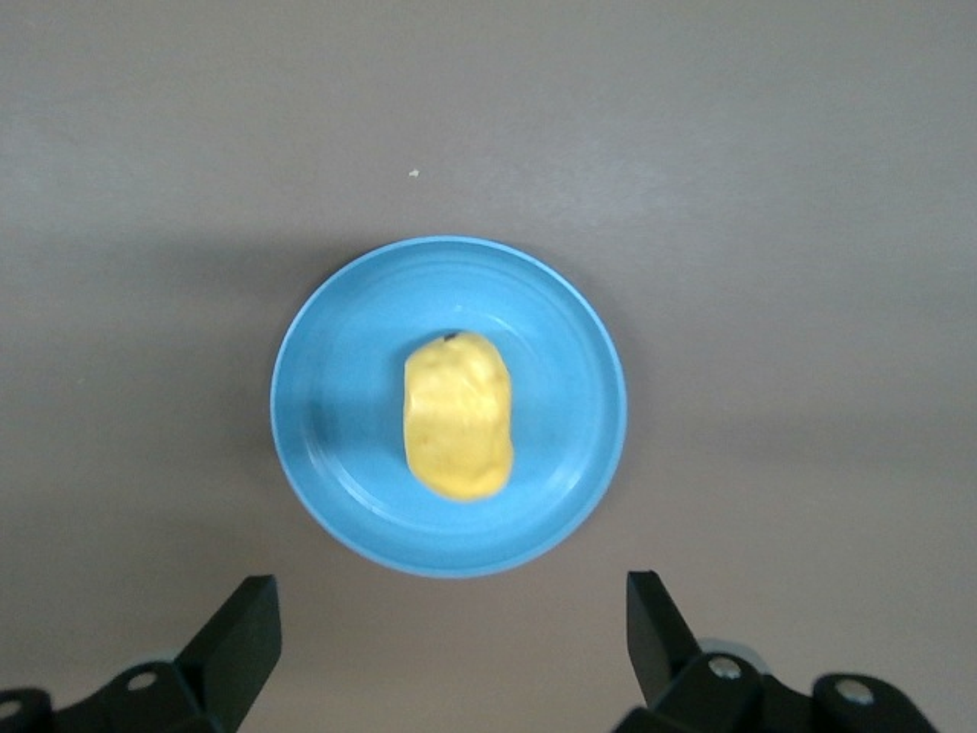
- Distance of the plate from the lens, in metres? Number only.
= 0.324
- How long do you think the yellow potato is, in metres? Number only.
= 0.086
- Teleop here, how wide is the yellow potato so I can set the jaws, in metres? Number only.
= 0.054
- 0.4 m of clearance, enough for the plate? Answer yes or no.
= yes
